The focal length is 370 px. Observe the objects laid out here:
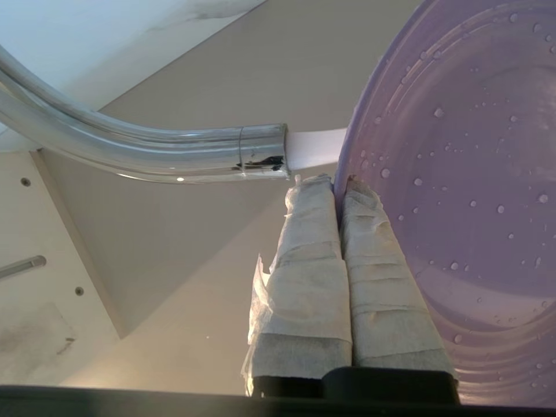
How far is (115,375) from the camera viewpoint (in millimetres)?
635

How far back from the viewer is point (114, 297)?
657mm

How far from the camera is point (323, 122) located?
0.512 metres

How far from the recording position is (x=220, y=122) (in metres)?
0.548

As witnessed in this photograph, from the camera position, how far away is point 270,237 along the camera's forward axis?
0.562 m
